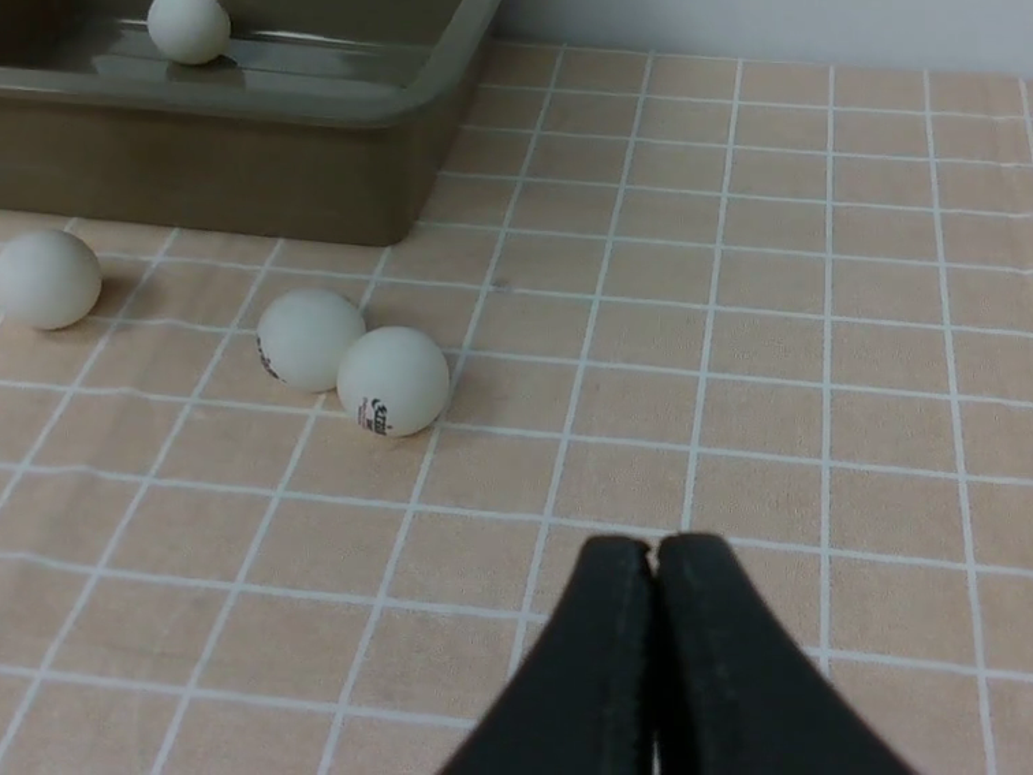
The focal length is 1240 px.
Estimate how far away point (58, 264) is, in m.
0.488
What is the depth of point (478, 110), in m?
0.623
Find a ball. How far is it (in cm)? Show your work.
Location: (43, 267)
Edge pixels: (46, 230), (46, 330)
Size in pixels = 330 - 230 = 100 px
Physical size: about 4.0 cm
Depth = focal length * physical size / size in pixels = 1240 * 4.0 / 100 = 49.6 cm
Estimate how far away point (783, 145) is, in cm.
59.6
